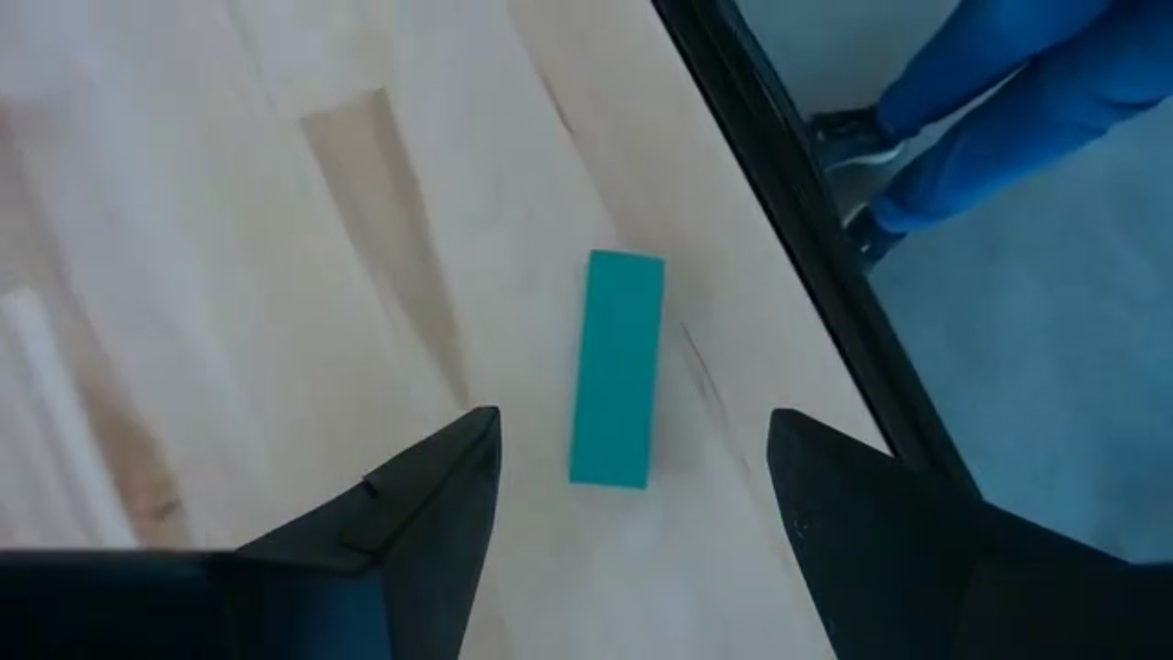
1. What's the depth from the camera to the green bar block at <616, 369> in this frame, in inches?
7.3 in
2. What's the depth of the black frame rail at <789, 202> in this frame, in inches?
8.4 in
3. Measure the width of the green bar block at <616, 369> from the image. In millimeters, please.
25 mm
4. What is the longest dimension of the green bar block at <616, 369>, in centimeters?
7.4 cm
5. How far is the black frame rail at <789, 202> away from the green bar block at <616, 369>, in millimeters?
90 mm
